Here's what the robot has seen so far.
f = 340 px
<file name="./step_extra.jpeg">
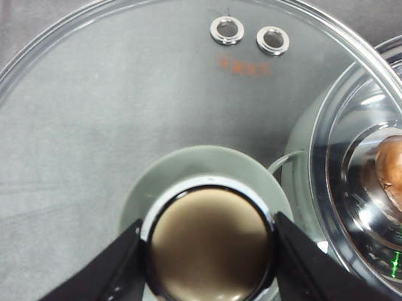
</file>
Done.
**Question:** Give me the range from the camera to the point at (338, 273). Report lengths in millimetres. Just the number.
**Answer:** 84

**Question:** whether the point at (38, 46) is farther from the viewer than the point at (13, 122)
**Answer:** No

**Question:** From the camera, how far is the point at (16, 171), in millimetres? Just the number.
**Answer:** 434

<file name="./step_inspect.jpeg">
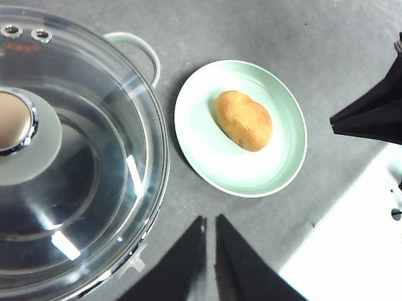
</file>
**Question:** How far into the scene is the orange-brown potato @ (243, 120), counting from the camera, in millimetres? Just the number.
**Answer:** 446

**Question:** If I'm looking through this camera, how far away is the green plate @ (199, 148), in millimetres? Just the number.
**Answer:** 467

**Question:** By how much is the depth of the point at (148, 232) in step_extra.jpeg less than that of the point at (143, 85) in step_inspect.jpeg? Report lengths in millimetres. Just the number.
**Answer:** 210

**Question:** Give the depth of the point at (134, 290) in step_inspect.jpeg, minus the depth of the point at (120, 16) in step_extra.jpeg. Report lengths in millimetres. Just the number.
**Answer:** -90

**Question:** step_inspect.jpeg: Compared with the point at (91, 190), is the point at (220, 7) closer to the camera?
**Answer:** No

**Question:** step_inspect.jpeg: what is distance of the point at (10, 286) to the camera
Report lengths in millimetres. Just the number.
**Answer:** 261

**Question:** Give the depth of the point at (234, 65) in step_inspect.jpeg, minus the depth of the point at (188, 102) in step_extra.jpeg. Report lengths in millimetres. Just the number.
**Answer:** 70

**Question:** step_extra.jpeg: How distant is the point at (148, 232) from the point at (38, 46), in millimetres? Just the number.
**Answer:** 108

